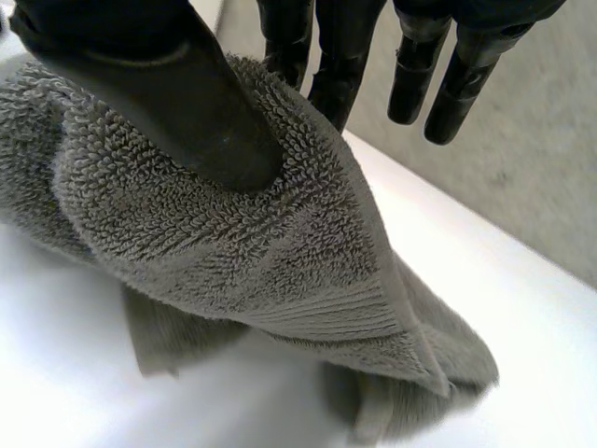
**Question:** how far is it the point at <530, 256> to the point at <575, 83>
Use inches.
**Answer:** Roughly 11 in in a straight line.

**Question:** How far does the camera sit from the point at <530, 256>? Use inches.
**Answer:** Depth: 23 in.

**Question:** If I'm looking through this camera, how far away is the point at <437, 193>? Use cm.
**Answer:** 67 cm.

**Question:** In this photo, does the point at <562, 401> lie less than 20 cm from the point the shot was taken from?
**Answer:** No.

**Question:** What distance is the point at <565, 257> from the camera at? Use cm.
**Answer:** I'd say 59 cm.

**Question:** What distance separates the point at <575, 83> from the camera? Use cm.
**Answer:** Approximately 54 cm.

